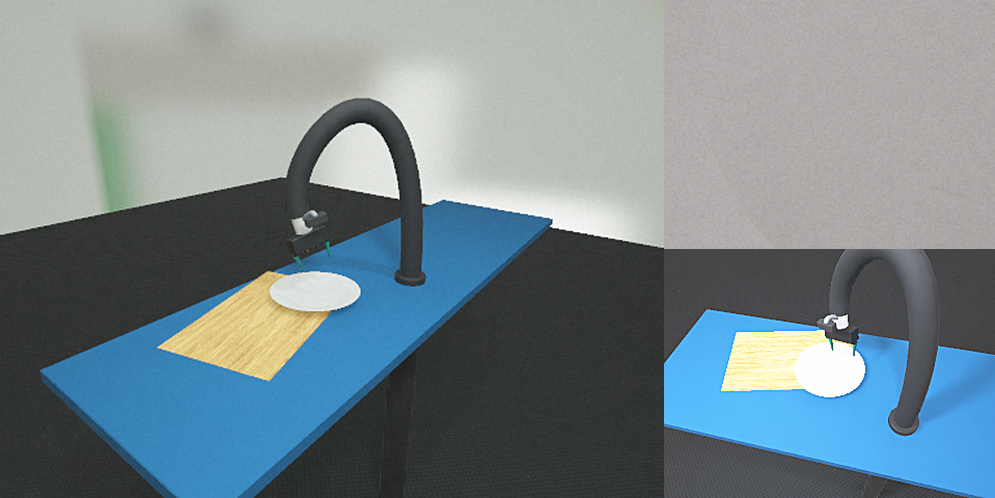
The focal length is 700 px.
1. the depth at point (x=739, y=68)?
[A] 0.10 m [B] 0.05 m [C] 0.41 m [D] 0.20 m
D
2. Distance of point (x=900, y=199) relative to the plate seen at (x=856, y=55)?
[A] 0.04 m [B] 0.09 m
A
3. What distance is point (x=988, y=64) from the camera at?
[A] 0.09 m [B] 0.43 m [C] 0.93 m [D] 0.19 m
D
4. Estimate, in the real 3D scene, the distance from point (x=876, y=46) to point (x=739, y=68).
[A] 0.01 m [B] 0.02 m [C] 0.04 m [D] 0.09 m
C
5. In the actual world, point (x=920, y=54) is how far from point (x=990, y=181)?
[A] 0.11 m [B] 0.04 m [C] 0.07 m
B
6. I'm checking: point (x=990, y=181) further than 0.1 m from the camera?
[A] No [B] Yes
B
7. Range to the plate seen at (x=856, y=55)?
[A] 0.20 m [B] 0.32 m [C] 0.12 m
A
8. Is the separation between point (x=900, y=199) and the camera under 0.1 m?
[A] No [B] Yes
A
